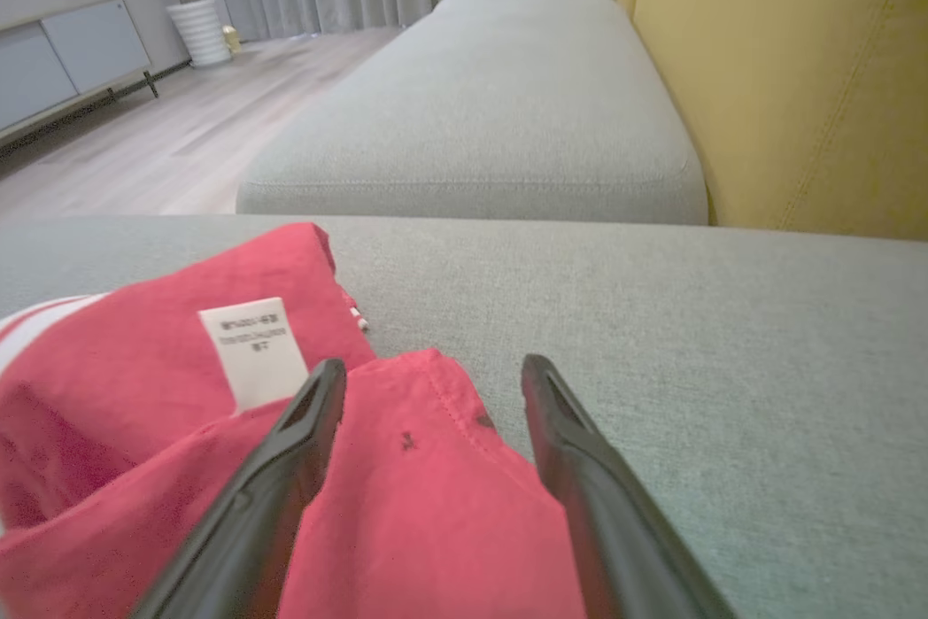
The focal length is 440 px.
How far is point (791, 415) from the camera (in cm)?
16.8
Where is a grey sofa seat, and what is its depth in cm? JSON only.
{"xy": [503, 119], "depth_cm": 49.8}
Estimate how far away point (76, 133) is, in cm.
211.2
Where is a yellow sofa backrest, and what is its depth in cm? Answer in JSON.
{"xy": [826, 73], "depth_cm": 31.1}
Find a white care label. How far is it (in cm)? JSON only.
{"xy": [247, 328], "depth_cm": 13.1}
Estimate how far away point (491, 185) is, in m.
0.455
